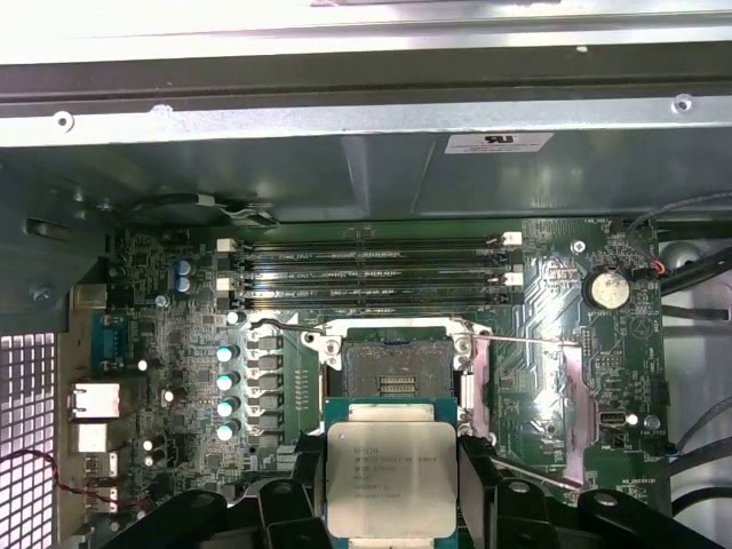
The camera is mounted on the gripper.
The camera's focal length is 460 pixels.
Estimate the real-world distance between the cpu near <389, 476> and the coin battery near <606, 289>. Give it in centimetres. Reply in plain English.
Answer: From the cpu near <389, 476> to the coin battery near <606, 289> it is 16.0 centimeters.
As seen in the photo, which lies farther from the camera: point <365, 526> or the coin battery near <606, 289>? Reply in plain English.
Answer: For point <365, 526> versus the coin battery near <606, 289>, the deeper object is the coin battery near <606, 289>.
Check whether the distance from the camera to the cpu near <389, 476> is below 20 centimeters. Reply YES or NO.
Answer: YES
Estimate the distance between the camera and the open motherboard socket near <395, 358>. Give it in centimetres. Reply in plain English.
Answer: From the look of it, the open motherboard socket near <395, 358> is 24.2 centimeters from the camera.
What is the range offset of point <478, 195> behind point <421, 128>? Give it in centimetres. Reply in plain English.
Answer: Relative to point <421, 128>, point <478, 195> is further back by 10.4 centimeters.
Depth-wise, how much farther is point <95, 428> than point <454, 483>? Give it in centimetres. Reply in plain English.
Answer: With point <454, 483> set to zero depth, point <95, 428> sits at 7.2 centimeters.
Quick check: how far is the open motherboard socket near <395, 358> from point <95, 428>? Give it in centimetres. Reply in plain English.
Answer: The direct distance between the open motherboard socket near <395, 358> and point <95, 428> works out to 15.3 centimeters.
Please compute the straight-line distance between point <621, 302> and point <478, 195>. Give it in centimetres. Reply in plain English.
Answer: The actual distance between point <621, 302> and point <478, 195> is close to 10.3 centimeters.
